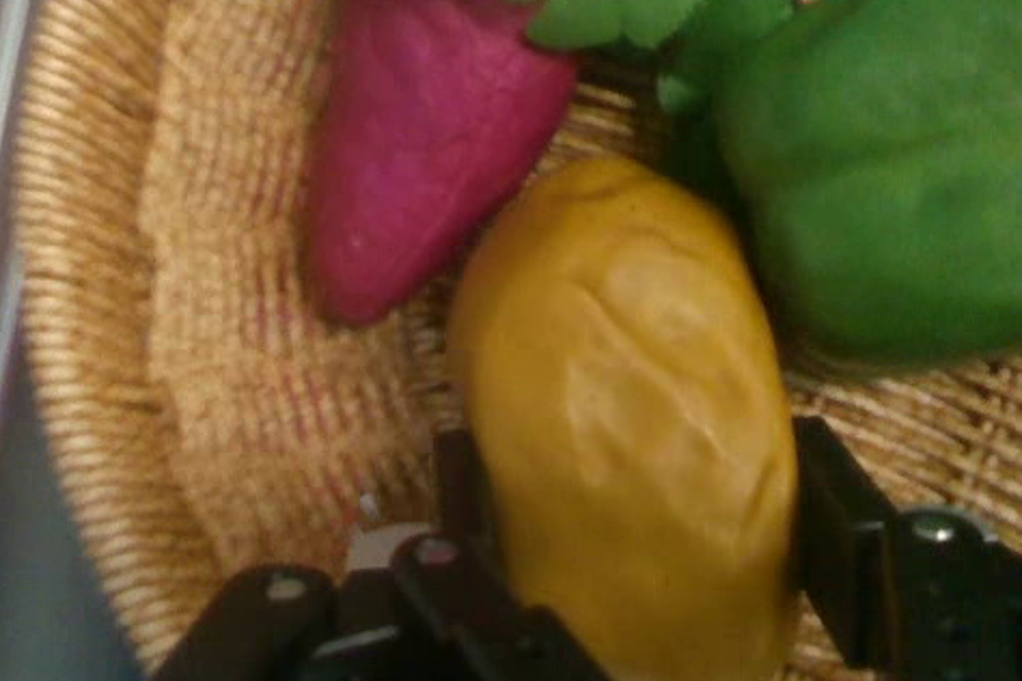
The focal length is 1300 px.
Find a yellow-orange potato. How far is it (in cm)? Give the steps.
Position in the image: (632, 410)
Endpoints: (488, 476), (787, 395)
Span in the image = sqrt((787 - 488)**2 + (476 - 395)**2) = 310 px
Real span ~ 4.1 cm
Distance = focal length * real span / span in the image = 1300 * 4.1 / 310 = 17.2 cm
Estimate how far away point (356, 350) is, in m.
0.250
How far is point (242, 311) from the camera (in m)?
0.239
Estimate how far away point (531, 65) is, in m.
0.216
